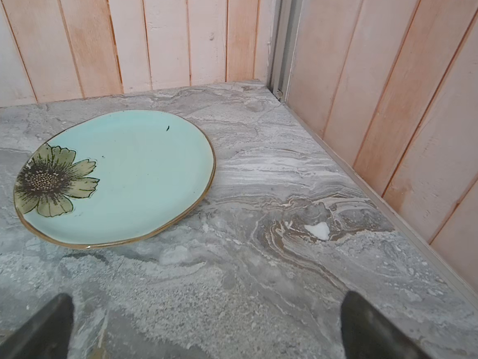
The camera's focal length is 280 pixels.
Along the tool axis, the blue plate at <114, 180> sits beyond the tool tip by 19.5 cm.
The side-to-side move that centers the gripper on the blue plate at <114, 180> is 10.6 cm to the left.
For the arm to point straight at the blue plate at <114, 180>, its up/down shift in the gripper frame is 7.3 cm down.
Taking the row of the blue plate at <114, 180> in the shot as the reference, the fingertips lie below it.
